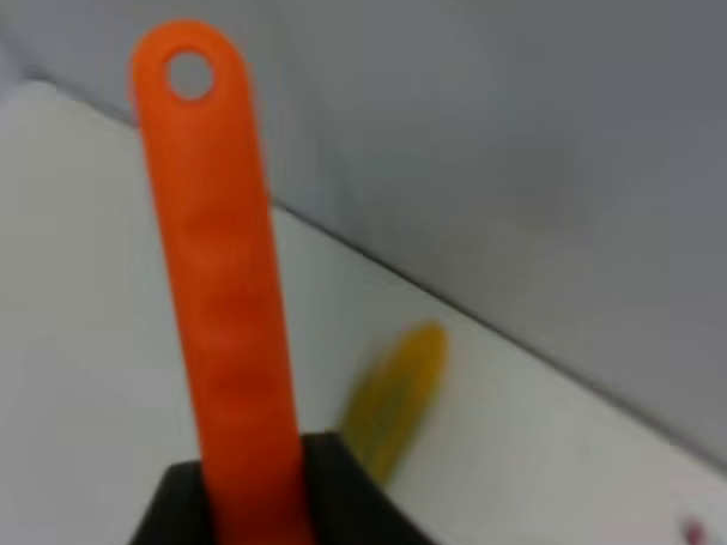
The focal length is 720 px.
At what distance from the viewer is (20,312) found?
590 millimetres

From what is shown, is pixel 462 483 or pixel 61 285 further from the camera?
pixel 61 285

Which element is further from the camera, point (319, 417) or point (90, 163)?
point (90, 163)

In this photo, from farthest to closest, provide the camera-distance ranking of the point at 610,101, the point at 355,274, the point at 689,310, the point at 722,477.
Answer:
the point at 355,274 → the point at 722,477 → the point at 689,310 → the point at 610,101

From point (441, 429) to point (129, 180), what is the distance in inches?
14.46

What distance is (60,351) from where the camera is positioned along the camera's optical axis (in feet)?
1.854

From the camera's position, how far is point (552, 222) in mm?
355

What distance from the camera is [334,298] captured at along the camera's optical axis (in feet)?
1.841

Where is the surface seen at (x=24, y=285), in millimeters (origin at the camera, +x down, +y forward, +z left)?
(11, 606, 282)

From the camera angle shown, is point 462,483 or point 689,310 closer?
point 689,310

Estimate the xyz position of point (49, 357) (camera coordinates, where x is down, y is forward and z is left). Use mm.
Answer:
(66, 563, 243)

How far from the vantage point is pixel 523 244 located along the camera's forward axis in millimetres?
393

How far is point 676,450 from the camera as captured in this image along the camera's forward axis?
1.524 ft

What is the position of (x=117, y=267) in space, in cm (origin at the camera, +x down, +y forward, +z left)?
(-0.4, 60.5, 20.5)

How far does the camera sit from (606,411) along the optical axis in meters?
0.484

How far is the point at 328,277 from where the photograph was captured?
1.879 ft

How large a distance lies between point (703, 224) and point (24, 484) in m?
0.462

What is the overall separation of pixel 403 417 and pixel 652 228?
9.54 inches

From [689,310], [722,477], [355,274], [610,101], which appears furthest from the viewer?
[355,274]

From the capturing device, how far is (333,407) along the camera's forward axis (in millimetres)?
510

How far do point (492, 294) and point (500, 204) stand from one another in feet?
0.367

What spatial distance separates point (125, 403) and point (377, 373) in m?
0.188

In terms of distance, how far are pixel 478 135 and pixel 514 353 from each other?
225mm
